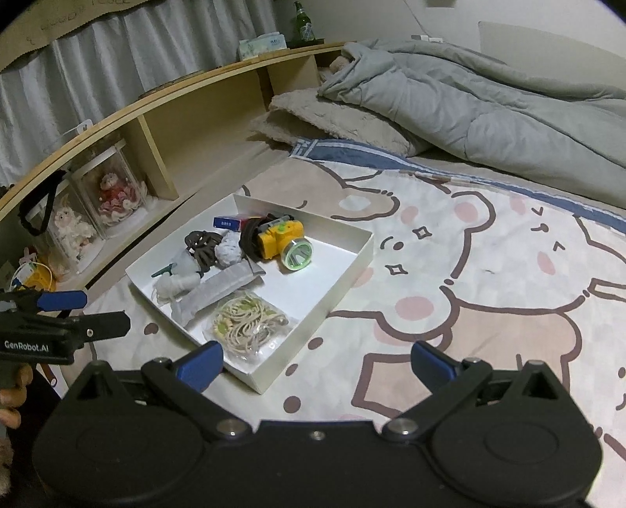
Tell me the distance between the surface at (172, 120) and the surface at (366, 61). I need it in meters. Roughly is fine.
Somewhere around 0.65 meters.
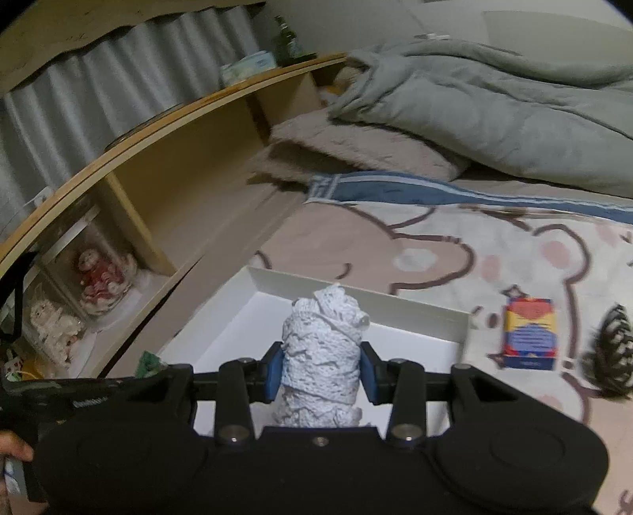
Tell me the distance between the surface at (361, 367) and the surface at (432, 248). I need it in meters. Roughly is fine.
Somewhere around 0.34 meters.
